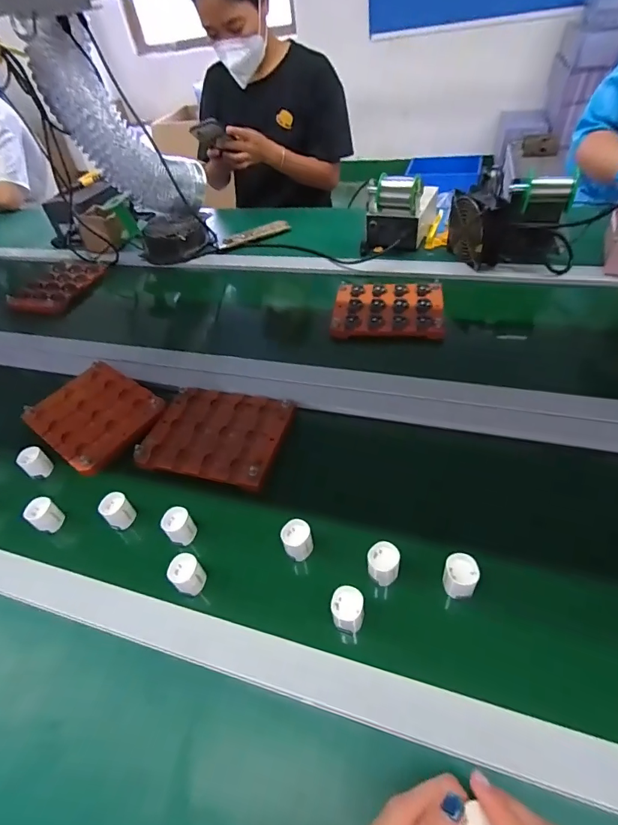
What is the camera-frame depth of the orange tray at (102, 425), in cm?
64.3
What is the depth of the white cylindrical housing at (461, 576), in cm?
40.9
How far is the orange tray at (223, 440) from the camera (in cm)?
59.5
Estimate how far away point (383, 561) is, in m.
0.410
